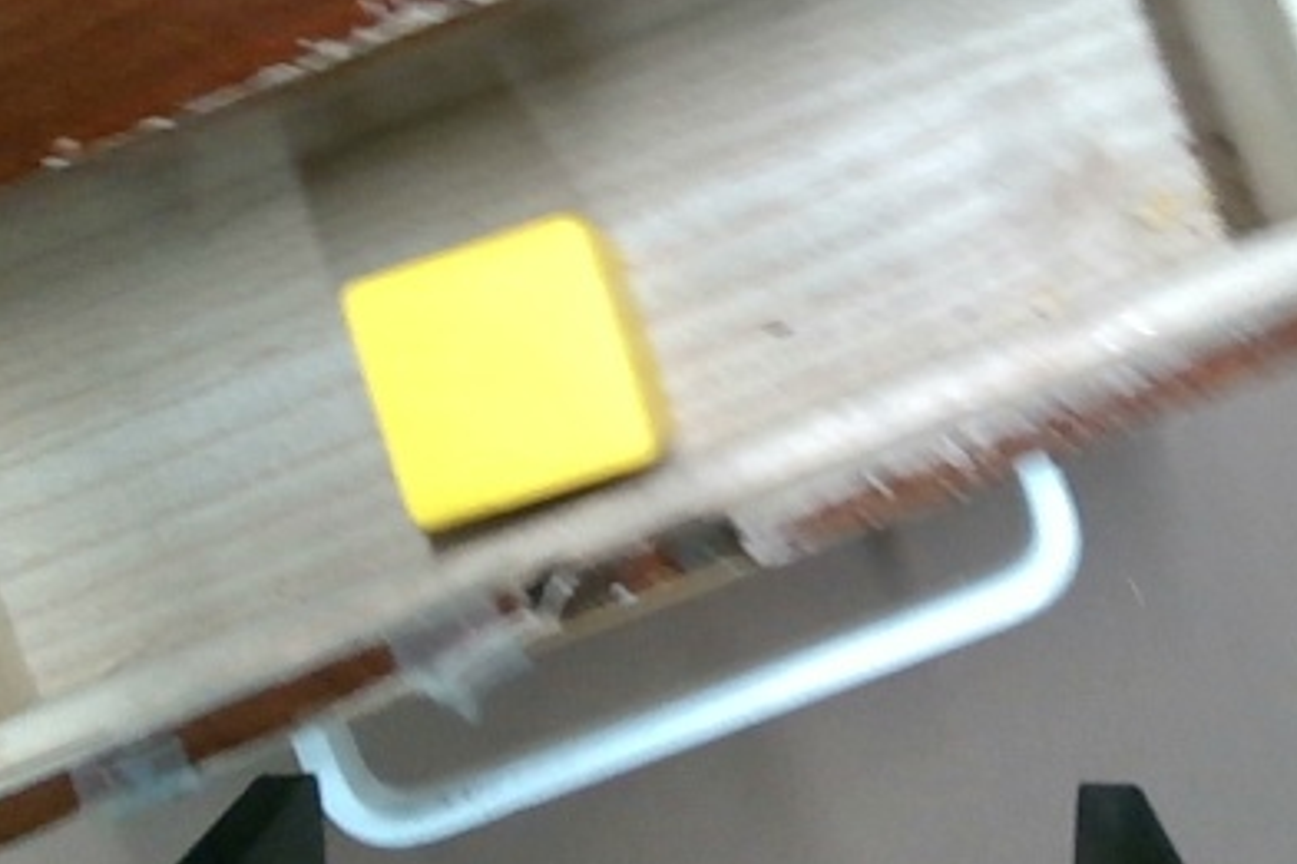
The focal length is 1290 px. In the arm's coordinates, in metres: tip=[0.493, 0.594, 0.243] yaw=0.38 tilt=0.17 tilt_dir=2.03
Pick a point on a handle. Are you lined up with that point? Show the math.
Handle: pixel (752, 693)
Spot straight below the gripper: (744, 671)
Gap right in the image ≈ 0.002 m
Gap up in the image ≈ -0.004 m
Image right, in the arm's axes = (cos(yaw), sin(yaw)) = (cos(0.38), sin(0.38)) = (0.929, 0.371)
Image up, in the arm's axes = (-sin(yaw), cos(yaw)) = (-0.371, 0.929)
Move = gap right * image right + gap up * image up = 0.002 * (0.929, 0.371) + (-0.004) * (-0.371, 0.929) = (0.003, -0.003) m
New position = tip + move = (0.493, 0.594) + (0.003, -0.003) = (0.496, 0.591) m
Distance to move = sqrt(0.003^2 + (-0.003)^2) = 0.004 m
Lined up (within 0.02 m)? 0.004 < 0.02, so yes
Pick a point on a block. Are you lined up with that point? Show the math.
Block: pixel (497, 369)
Spot straight below the gripper: (744, 671)
Gap right in the image ≈ -0.044 m
Gap up in the image ≈ 0.061 m
Image right, in the arm's axes = (cos(yaw), sin(yaw)) = (cos(0.38), sin(0.38)) = (0.929, 0.371)
Image up, in the arm's axes = (-sin(yaw), cos(yaw)) = (-0.371, 0.929)
Move = gap right * image right + gap up * image up = -0.044 * (0.929, 0.371) + 0.061 * (-0.371, 0.929) = (-0.064, 0.040) m
New position = tip + move = (0.493, 0.594) + (-0.064, 0.040) = (0.429, 0.634) m
Distance to move = sqrt((-0.064)^2 + 0.040^2) = 0.075 m
Lined up (within 0.02 m)? 0.075 >= 0.02, so no
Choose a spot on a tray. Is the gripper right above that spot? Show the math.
Tray: pixel (891, 180)
Spot straight below the gripper: (744, 671)
Gap right in the image ≈ 0.033 m
Gap up in the image ≈ 0.104 m
Image right, in the arm's axes = (cos(yaw), sin(yaw)) = (cos(0.38), sin(0.38)) = (0.929, 0.371)
Image up, in the arm's axes = (-sin(yaw), cos(yaw)) = (-0.371, 0.929)
Move = gap right * image right + gap up * image up = 0.033 * (0.929, 0.371) + 0.104 * (-0.371, 0.929) = (-0.008, 0.109) m
New position = tip + move = (0.493, 0.594) + (-0.008, 0.109) = (0.485, 0.703) m
Distance to move = sqrt((-0.008)^2 + 0.109^2) = 0.109 m
Lined up (within 0.02 m)? 0.109 >= 0.02, so no
